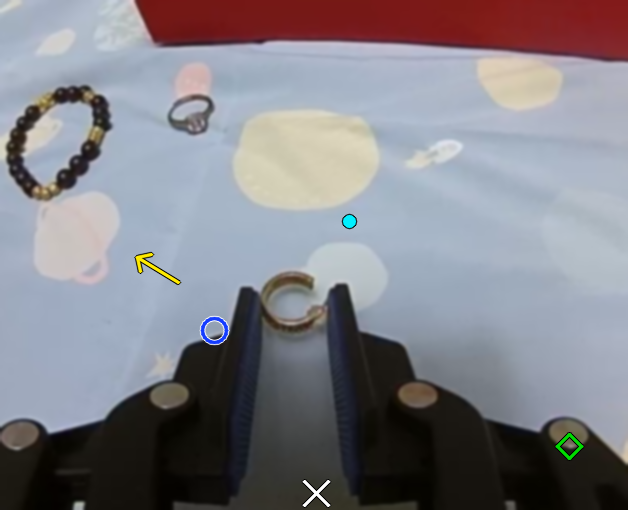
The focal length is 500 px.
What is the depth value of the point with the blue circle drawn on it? 0.147 m.
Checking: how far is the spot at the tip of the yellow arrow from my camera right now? 0.165 m.
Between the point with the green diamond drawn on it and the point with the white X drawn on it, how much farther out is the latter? 0.050 m.
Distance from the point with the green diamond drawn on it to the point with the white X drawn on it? 0.071 m.
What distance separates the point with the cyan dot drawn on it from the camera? 0.158 m.
